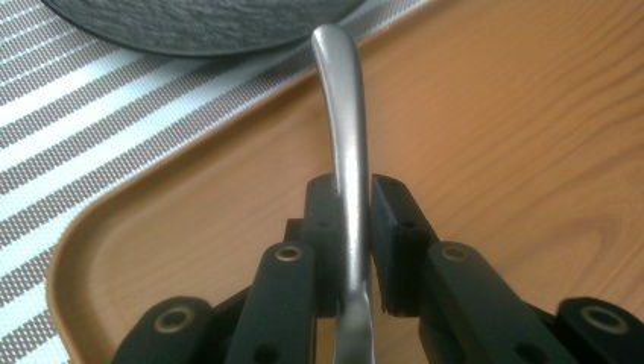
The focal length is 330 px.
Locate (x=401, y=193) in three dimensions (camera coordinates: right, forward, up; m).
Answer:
(0.021, 0.088, -0.003)

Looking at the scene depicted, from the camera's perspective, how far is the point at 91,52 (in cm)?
17.2

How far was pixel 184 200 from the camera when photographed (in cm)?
14.7

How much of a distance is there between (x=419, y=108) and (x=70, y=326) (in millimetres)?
179

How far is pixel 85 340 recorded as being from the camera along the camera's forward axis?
123mm

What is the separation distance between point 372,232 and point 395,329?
67 mm

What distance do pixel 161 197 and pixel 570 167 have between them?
200 mm

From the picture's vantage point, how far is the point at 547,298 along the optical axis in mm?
146

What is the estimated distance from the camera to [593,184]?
165 mm

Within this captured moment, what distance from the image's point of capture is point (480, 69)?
0.182m

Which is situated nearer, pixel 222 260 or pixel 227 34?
pixel 222 260

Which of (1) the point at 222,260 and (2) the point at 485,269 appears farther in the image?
(1) the point at 222,260

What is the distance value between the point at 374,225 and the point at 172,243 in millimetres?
96

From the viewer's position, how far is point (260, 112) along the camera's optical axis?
156mm

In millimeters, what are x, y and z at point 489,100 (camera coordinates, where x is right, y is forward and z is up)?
(90, 176, 44)

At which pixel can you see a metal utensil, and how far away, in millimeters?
(345, 152), 96 millimeters

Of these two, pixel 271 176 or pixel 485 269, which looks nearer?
pixel 485 269

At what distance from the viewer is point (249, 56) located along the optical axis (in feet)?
0.581
